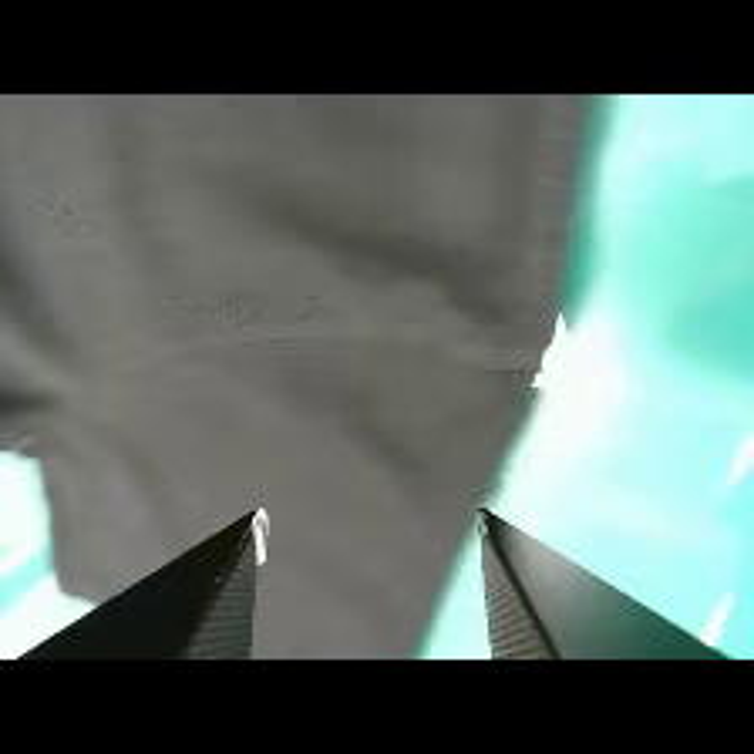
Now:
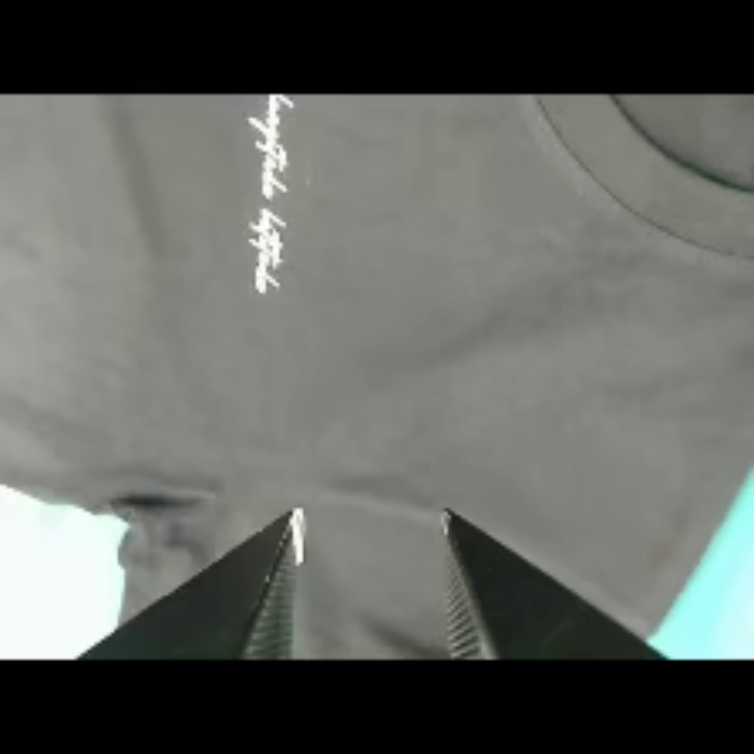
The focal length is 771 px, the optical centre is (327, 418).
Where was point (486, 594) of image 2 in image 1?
on the gripper
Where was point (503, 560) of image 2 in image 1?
on the gripper
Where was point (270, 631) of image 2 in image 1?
on the gripper
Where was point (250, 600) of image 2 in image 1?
on the gripper
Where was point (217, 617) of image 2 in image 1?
on the gripper
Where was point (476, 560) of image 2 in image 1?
on the gripper
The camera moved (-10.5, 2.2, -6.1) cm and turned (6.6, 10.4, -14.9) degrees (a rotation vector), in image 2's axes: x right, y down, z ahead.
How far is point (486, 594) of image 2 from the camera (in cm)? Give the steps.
In image 1: it moves with the camera, so can't triangulate
Estimated depth ≈ 13.5 cm
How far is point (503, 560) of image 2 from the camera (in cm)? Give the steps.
In image 1: it moves with the camera, so can't triangulate
Estimated depth ≈ 14.0 cm
